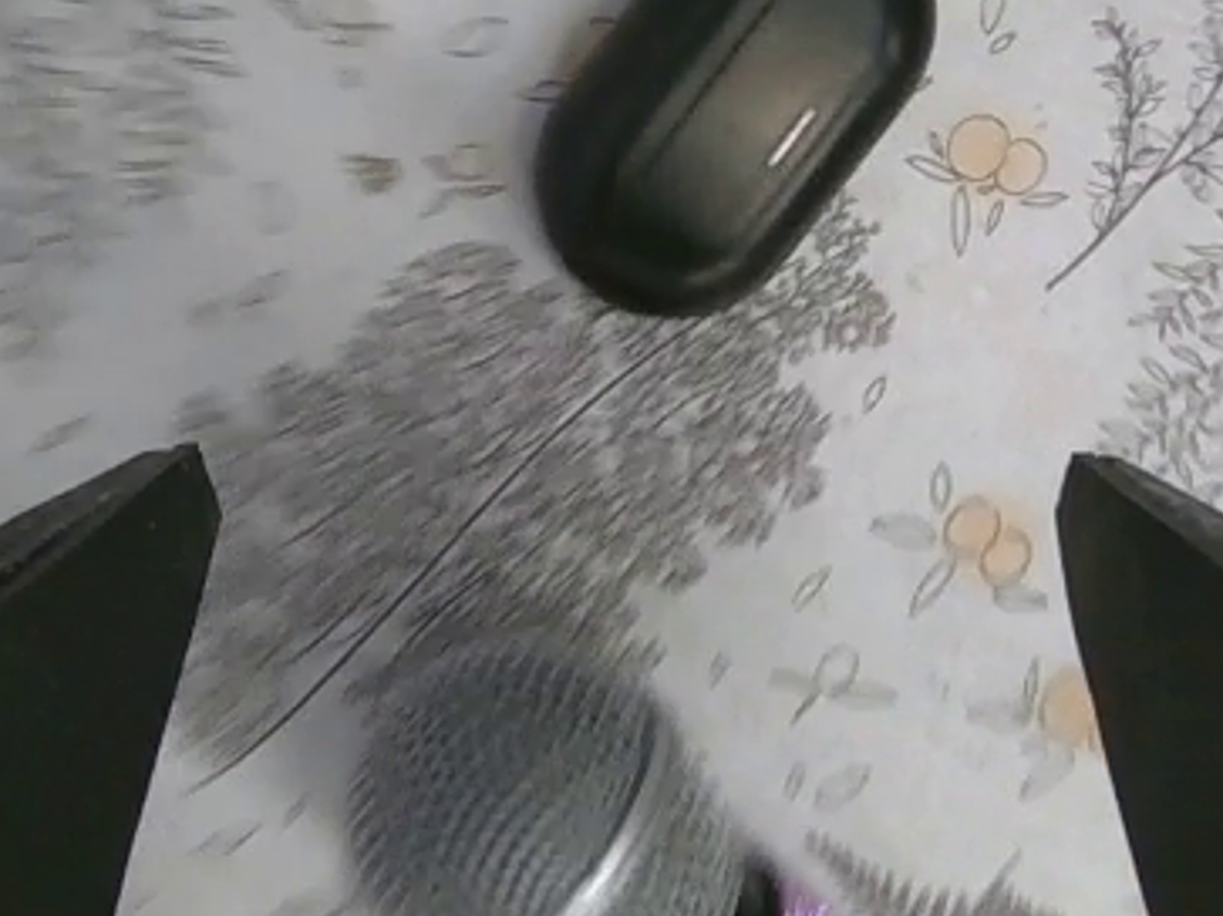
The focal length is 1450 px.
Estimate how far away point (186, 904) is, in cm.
22.7
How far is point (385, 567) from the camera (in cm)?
22.2
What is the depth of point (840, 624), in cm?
23.3
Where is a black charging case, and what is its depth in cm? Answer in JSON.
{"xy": [746, 79], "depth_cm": 19.4}
